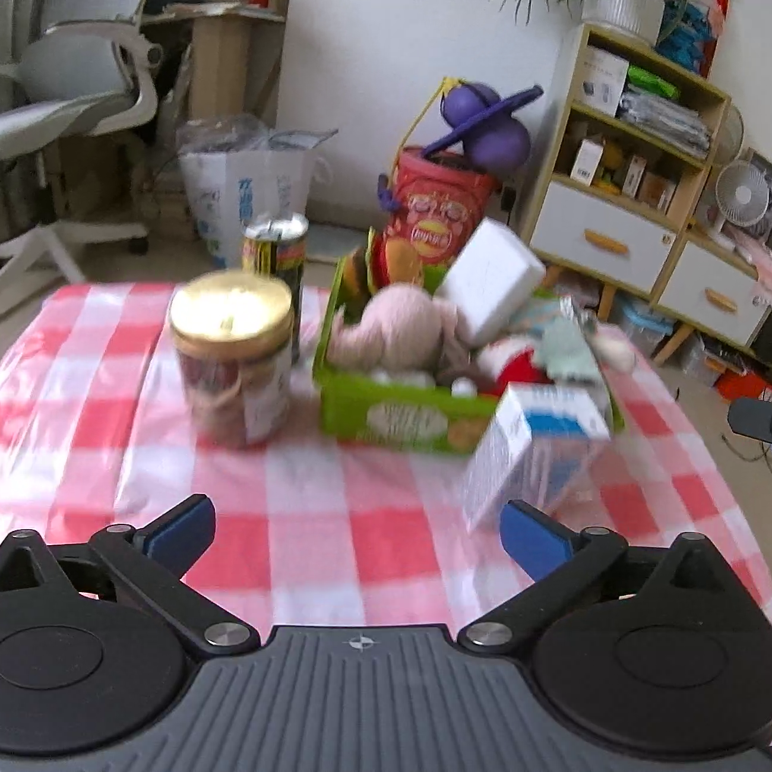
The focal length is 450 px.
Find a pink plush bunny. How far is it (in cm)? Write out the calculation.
Location: (406, 331)
Edge pixels: (398, 284), (398, 372)
Apparent size = 372 - 284 = 88 px
Physical size ≈ 6.8 cm
Depth = focal length * physical size / apparent size = 450 * 6.8 / 88 = 34.8 cm
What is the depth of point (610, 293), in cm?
103.1
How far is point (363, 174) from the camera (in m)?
1.238
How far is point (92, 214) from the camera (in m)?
1.286
